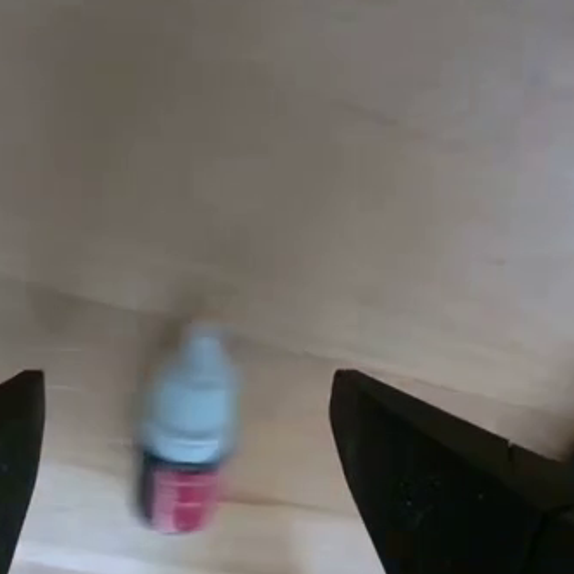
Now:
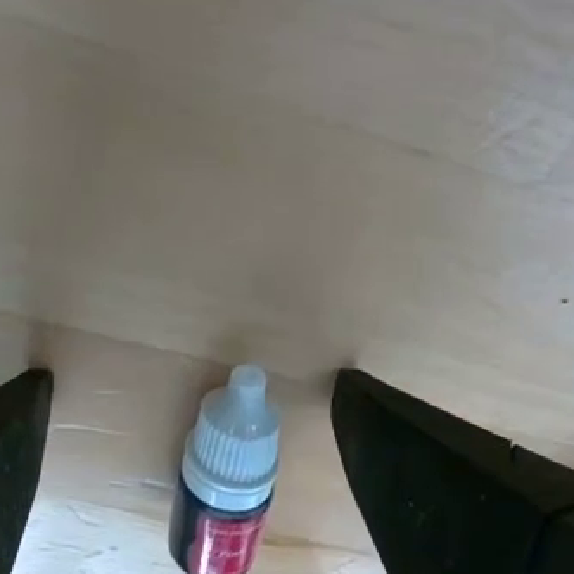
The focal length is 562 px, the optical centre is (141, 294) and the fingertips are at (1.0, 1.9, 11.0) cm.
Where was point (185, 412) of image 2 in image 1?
[141, 367]
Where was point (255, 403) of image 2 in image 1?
[211, 358]
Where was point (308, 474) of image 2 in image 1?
[267, 431]
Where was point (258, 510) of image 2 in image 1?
[216, 463]
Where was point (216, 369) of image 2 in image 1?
[170, 323]
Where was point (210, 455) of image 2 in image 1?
[167, 409]
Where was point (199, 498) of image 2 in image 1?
[157, 452]
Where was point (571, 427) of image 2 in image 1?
[511, 386]
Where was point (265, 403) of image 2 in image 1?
[222, 358]
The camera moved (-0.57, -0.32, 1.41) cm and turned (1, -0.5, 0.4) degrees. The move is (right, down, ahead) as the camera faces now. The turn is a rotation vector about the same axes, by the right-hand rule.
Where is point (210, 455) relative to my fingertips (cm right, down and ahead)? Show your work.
In image 1: (167, 409)
Lens distortion: small
Without the rotation = (167, 409) rotated by (-1, 0.5, -0.4) degrees = (173, 419)
Shift in x = 173 - 210 = -37 px
Pixels from centre = 173 - 141 = 32 px
Depth = (focal length * move right - pixels from centre * move ahead) / shift = (562 * (-0.57) - 32 * 1.41) / (-37) = (-320.34 - 45.12) / (-37) = -365.46 / (-37) = 9.9 cm
Right of the camera = (x - centre x) * depth / focal length = (210 - 141) * 9.9 / 562 = 1.2 cm
Down from the camera = (y - centre y) * depth / focal length = (455 - 294) * 9.9 / 562 = 2.8 cm
Offset = (right, down, depth) - fingertips = (1.2, 2.8, 9.9) - (1.0, 1.9, 11.0) = (0.2, 0.9, -1.1) cm
Would the fingertips close on that exact spot? yes
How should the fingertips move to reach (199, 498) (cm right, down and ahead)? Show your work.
In image 1: (157, 452)
Lens distortion: small
Without the rotation = (157, 452) rotated by (-1, 0.5, -0.4) degrees = (163, 463)
Shift in x = 163 - 199 = -36 px
Pixels from centre = 163 - 141 = 22 px
Depth = (focal length * move right - pixels from centre * move ahead) / shift = (562 * (-0.57) - 22 * 1.41) / (-36) = (-320.34 - 31.02) / (-36) = -351.36 / (-36) = 9.8 cm
Right of the camera = (x - centre x) * depth / focal length = (199 - 141) * 9.8 / 562 = 1.0 cm
Down from the camera = (y - centre y) * depth / focal length = (498 - 294) * 9.8 / 562 = 3.6 cm
Offset = (right, down, depth) - fingertips = (1.0, 3.6, 9.8) - (1.0, 1.9, 11.0) = (0.0, 1.7, -1.2) cm
Would the fingertips close on that exact spot? maybe
